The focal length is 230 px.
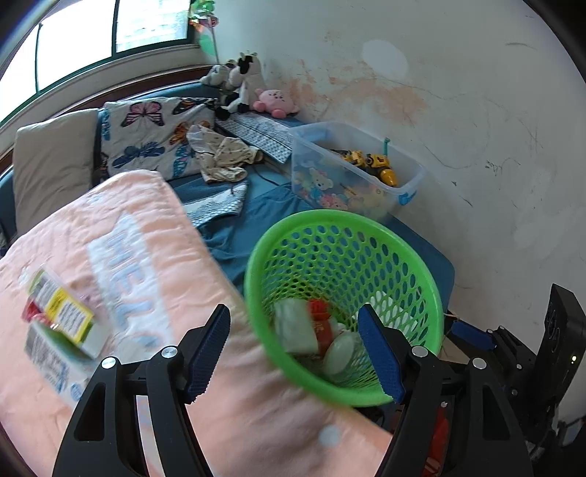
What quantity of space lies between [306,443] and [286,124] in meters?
1.036

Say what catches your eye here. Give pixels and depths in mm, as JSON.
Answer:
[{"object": "pink blanket", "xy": [158, 235], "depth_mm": 272}]

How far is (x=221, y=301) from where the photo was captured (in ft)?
0.750

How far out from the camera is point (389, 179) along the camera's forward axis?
69.2cm

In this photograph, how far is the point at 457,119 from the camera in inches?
19.71

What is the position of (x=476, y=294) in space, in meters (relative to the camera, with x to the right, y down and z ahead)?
(0.788, 0.190, 0.713)

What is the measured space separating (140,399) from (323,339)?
29.0 centimetres

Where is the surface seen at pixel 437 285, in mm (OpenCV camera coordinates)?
(518, 126, 679)

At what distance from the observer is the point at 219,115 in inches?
38.84

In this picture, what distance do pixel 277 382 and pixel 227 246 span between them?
532 mm

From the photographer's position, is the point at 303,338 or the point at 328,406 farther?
the point at 303,338

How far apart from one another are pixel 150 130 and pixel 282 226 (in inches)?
36.82

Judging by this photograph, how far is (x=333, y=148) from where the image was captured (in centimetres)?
90.1

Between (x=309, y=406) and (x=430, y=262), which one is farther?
(x=430, y=262)

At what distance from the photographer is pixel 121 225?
27.5cm

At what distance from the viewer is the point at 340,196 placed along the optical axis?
69.8 cm

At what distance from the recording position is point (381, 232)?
341mm

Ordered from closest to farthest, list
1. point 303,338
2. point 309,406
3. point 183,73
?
point 309,406, point 303,338, point 183,73
